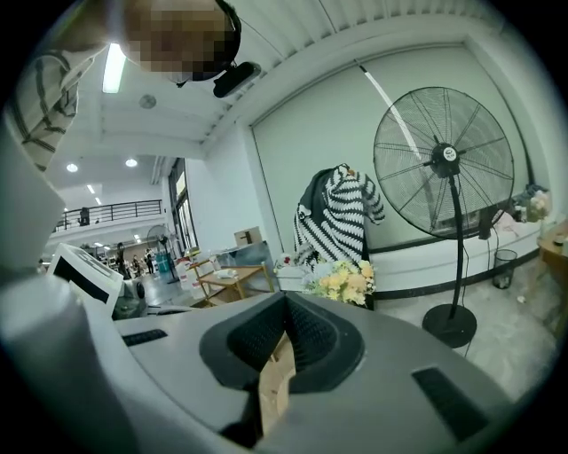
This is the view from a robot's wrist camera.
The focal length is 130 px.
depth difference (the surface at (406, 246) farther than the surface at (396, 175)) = 46 cm.
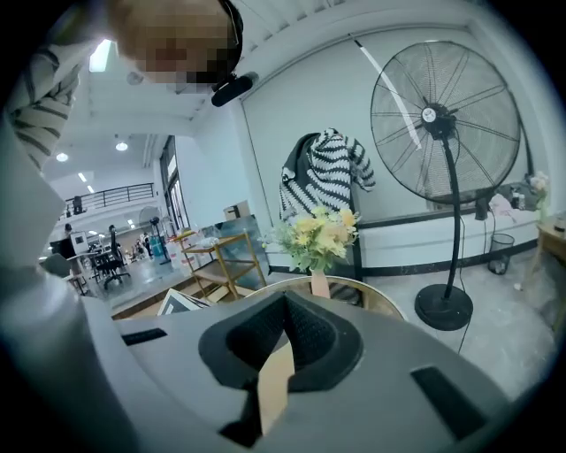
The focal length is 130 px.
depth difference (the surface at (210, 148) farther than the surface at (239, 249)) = 45 cm.
